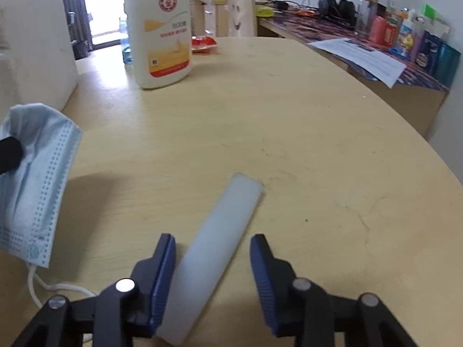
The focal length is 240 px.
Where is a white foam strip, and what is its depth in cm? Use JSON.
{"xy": [200, 271], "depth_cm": 11.9}
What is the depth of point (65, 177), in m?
0.112
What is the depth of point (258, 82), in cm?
27.6
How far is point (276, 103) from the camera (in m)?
0.239
